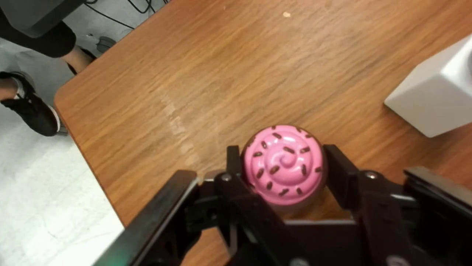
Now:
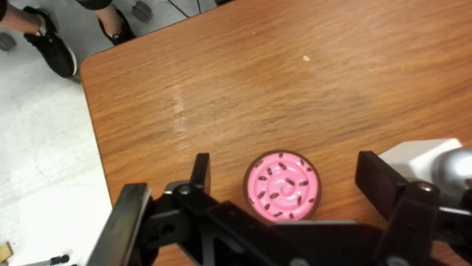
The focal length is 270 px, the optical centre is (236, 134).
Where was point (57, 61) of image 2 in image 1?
[39, 121]
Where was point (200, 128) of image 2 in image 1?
[199, 122]
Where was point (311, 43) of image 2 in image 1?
out of view
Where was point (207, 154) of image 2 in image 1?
moved
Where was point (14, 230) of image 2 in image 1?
out of view
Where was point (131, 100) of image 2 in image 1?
[118, 117]
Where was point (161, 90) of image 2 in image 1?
[146, 97]
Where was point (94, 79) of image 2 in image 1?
[72, 109]
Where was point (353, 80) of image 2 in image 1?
[343, 20]
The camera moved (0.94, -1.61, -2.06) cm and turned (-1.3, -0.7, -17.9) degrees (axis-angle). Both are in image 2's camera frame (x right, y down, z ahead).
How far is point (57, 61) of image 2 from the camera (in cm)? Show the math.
Match in image 1: (39, 121)
Lens distortion: small
Without the rotation = (39, 121) rotated by (1.3, 0.7, 17.9) degrees = (58, 56)
Disparity in y = 56 − 61 = -5 px, too small to triangulate
Depth by eye ≈ 95.6 cm
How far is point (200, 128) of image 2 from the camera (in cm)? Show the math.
Match in image 1: (199, 122)
Lens distortion: small
Without the rotation = (199, 122) rotated by (1.3, 0.7, 17.9) degrees = (209, 106)
Disparity in y = 106 − 128 = -22 px
Pixels from centre = 106 − 134 = -28 px
Depth = (focal length × move down − pixels from centre × move ahead) / disparity = (270 × (-1.61) − (-28) × (-2.06)) / (-22) = (-434.7 − 57.68) / (-22) = -492.38 / (-22) = 22.4 cm
